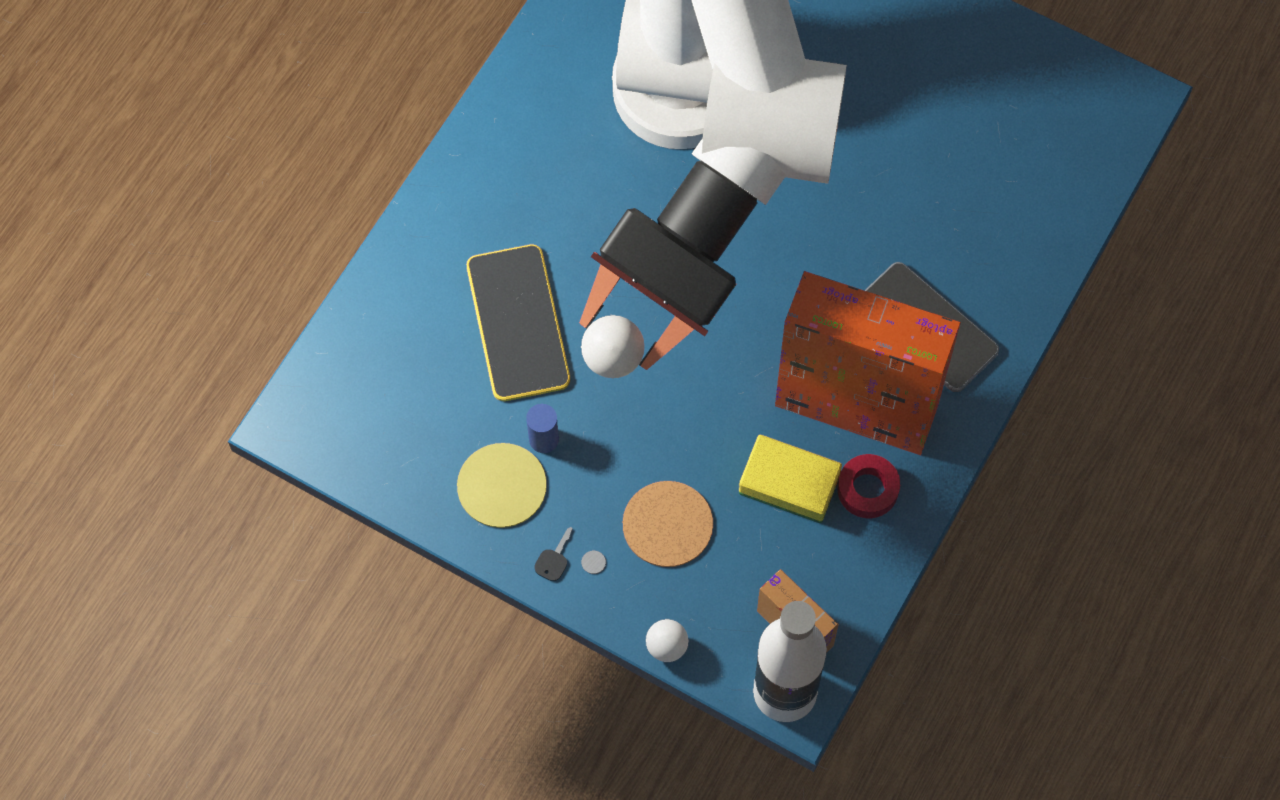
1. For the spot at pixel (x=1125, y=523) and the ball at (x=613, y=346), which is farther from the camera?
The spot at pixel (x=1125, y=523)
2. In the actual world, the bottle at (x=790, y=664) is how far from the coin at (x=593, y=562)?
Approximately 0.9 feet
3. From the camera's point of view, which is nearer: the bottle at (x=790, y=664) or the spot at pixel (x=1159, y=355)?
The bottle at (x=790, y=664)
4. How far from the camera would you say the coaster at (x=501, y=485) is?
Approximately 8.1 feet
